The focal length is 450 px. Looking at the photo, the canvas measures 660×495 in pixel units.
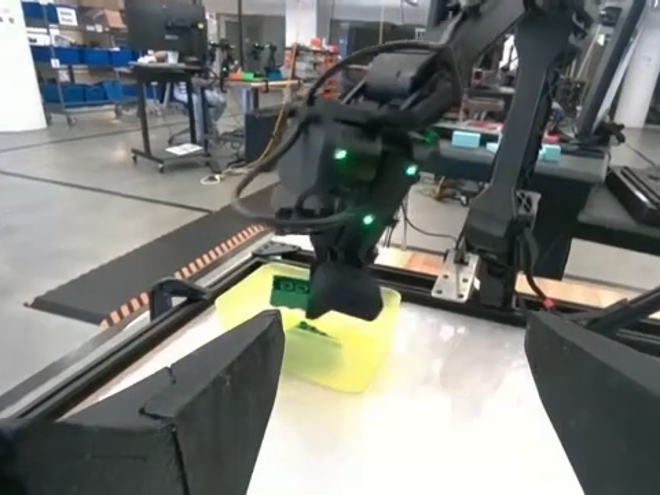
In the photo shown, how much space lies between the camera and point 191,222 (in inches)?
120.53

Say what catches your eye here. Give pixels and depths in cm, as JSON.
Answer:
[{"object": "mat", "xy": [404, 426], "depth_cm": 41.7}]

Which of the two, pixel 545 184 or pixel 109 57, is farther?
pixel 109 57

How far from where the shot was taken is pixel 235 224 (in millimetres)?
3020

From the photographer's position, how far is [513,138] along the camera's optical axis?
52.0 centimetres

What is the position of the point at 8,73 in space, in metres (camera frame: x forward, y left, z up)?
(4.561, 3.097, 1.684)

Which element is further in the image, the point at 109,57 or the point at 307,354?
the point at 109,57

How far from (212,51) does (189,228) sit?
2112 mm

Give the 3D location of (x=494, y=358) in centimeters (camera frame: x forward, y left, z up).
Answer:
(51.4, -19.6, -13.2)

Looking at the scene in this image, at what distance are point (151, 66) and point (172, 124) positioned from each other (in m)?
0.880

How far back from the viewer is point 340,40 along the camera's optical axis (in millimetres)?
5090

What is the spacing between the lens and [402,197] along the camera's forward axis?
0.399 meters

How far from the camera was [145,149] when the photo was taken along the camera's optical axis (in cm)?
419.3

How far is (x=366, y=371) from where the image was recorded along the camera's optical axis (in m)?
0.458

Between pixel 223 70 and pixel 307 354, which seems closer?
pixel 307 354

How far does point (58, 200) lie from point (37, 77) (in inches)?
84.88

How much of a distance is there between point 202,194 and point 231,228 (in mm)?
804

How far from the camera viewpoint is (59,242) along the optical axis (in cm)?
272.7
